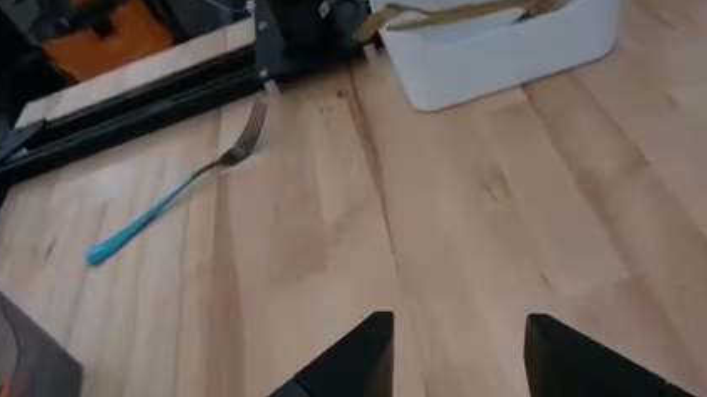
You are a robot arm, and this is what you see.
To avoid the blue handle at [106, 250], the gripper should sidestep right.
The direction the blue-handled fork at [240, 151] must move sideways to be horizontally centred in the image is right.
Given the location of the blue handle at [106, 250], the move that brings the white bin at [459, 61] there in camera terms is 29.9 cm to the left, 15.0 cm down and 3.0 cm forward.
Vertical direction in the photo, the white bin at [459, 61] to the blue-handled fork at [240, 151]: down.
